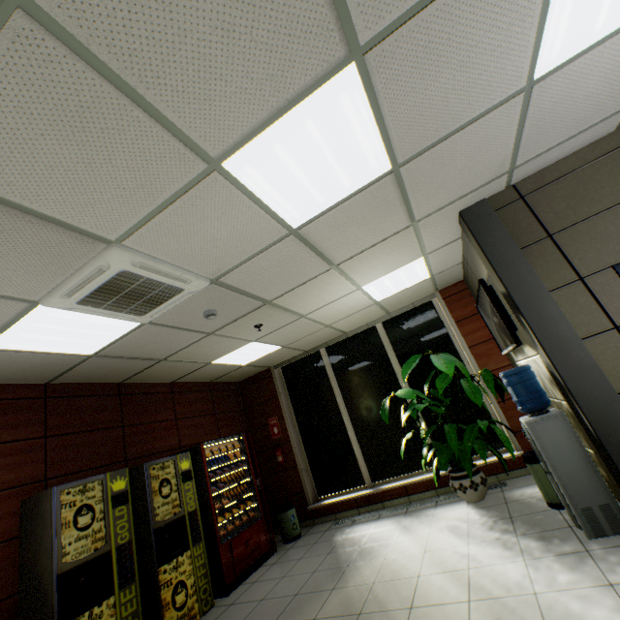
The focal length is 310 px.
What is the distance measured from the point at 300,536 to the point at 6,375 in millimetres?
5207

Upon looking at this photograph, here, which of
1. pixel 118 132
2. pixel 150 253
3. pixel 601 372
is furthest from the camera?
pixel 601 372

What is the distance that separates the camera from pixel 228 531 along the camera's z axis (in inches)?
184

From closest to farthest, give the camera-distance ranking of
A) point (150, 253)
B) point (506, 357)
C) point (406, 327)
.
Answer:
1. point (150, 253)
2. point (506, 357)
3. point (406, 327)

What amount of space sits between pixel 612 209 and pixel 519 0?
2219mm

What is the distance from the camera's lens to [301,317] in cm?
495

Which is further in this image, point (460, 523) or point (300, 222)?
point (460, 523)

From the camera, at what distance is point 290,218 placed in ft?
8.69

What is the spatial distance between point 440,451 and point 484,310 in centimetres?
217

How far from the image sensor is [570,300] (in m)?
2.88

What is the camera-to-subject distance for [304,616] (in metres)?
3.13

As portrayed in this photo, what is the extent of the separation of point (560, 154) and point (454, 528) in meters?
4.42

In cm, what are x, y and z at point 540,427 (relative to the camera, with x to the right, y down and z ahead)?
(228, 116, 307)

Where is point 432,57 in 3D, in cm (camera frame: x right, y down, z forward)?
(70, -144, 177)

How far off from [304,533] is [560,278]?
587cm

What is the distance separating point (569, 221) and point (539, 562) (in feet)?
10.3

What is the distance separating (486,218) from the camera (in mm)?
3312

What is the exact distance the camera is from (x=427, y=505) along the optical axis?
5.04 meters

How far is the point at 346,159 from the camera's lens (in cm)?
225

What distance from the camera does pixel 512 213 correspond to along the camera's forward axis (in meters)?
3.24

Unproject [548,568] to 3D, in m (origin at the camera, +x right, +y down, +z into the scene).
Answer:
(2.00, 2.17, 2.60)

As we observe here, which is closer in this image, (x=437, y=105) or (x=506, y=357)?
(x=437, y=105)

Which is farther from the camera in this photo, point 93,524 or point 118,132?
point 93,524
